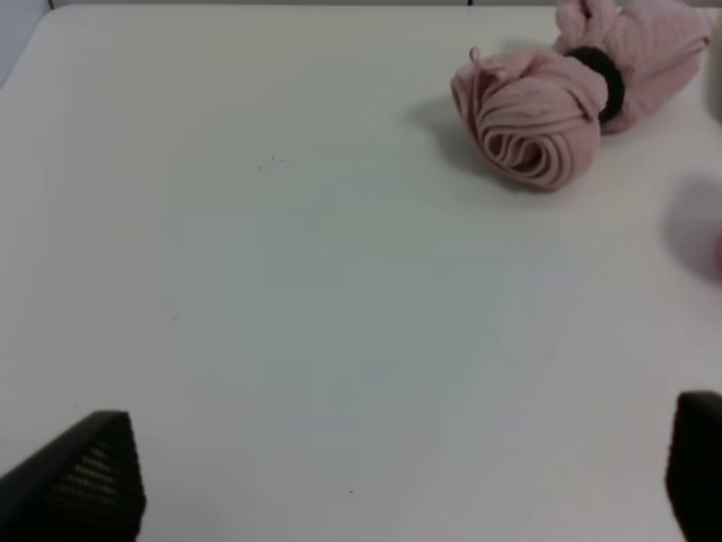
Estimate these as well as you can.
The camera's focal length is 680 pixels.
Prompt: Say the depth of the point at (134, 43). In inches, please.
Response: ~24.5 in.

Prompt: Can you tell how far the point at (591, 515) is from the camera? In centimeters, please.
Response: ~35.8 cm.

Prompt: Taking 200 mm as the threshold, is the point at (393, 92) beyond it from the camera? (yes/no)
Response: Yes.

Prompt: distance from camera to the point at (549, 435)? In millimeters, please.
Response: ~386 mm.

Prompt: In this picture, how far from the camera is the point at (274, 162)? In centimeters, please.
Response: ~52.6 cm.

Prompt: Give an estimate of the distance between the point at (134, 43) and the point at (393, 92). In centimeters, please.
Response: ~24.1 cm.

